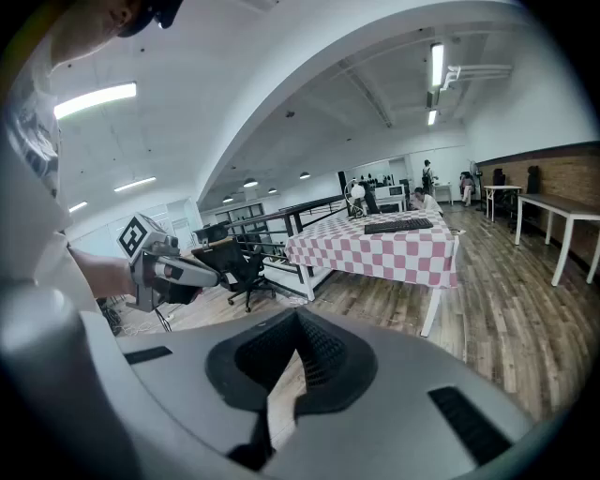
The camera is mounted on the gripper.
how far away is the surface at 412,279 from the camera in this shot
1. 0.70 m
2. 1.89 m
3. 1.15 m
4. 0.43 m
1.
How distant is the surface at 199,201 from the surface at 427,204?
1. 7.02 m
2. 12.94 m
1.
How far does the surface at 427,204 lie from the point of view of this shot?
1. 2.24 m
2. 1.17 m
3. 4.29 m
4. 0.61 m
1.
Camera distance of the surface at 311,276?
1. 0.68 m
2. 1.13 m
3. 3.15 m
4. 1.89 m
4.
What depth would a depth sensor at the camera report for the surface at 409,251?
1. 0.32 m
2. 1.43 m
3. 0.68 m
3.
